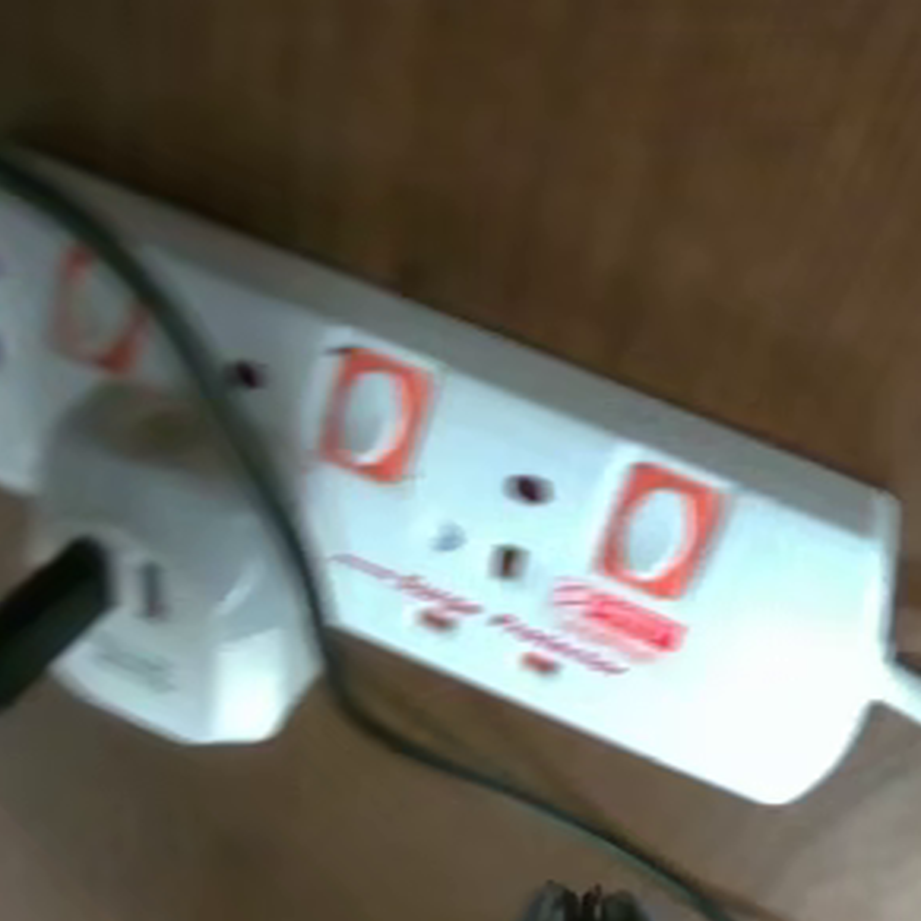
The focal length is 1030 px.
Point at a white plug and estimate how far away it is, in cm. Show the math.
Pixel: (194, 659)
Opposite edges: (125, 384), (204, 743)
Size in pixels = sqrt((204 - 125)**2 + (743 - 384)**2) = 368 px
Real size ~ 6.8 cm
Distance = focal length * real size / size in pixels = 1030 * 6.8 / 368 = 19.0 cm
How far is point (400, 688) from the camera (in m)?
0.26
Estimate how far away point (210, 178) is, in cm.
19.1
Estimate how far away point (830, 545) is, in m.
0.17
